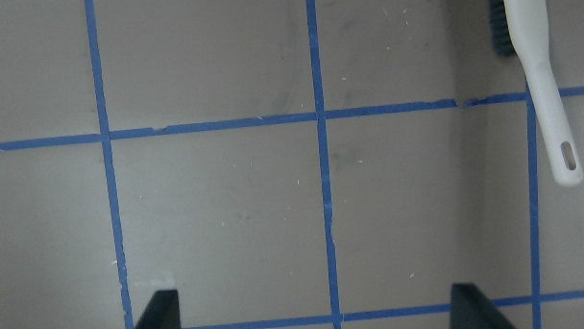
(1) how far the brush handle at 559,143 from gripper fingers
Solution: ~365 mm
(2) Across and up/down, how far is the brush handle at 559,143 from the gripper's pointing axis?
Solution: right: 250 mm, up: 23 mm
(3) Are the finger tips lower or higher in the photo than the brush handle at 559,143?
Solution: lower
